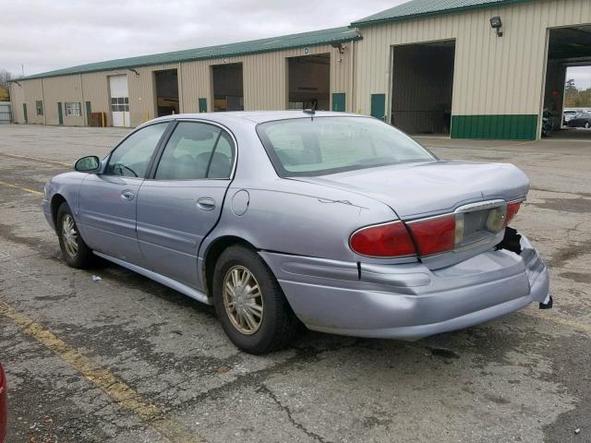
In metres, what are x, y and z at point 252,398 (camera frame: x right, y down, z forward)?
(-0.23, 0.96, 3.10)

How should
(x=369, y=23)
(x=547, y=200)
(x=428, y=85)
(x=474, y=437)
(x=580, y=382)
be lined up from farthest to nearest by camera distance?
(x=428, y=85) → (x=369, y=23) → (x=547, y=200) → (x=580, y=382) → (x=474, y=437)

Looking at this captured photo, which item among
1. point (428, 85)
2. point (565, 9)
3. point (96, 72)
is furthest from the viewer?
point (96, 72)

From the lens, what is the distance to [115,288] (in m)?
5.04

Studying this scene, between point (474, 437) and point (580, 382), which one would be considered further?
point (580, 382)

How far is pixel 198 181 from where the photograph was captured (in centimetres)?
397

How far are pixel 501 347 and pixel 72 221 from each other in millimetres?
4019

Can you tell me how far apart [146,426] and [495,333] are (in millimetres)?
2361

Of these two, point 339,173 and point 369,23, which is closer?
point 339,173

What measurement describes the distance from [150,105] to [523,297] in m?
44.0

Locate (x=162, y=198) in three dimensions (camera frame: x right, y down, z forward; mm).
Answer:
(-959, -164, 4145)

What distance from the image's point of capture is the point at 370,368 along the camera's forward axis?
3.43 metres

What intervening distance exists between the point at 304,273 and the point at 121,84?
48.4 metres

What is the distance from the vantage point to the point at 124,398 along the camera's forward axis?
122 inches

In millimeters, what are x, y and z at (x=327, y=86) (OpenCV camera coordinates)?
(2657, -11285, 47750)

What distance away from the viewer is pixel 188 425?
2.85 metres

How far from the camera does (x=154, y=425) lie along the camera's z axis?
2.85 meters

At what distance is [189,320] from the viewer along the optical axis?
4.25m

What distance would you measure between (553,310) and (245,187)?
253cm

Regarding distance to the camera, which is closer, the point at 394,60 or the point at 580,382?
the point at 580,382

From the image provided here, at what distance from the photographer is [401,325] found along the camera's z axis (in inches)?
115

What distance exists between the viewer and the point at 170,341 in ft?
12.7

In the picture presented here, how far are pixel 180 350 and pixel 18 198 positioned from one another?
8002 millimetres
